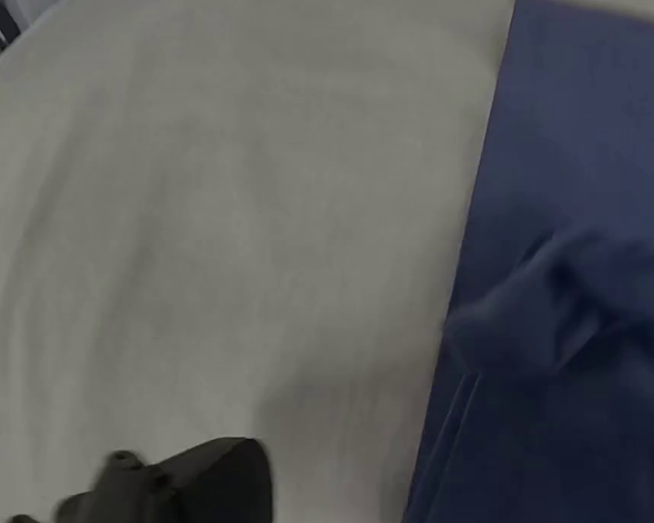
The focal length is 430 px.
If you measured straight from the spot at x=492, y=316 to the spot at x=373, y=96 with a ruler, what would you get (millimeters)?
131
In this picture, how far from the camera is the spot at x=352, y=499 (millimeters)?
123
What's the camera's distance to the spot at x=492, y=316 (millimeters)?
134
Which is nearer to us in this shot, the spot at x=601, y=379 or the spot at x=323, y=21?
spot at x=601, y=379
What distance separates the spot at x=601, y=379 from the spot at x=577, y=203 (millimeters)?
73
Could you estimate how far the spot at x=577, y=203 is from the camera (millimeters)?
149
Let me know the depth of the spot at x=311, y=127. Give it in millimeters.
209
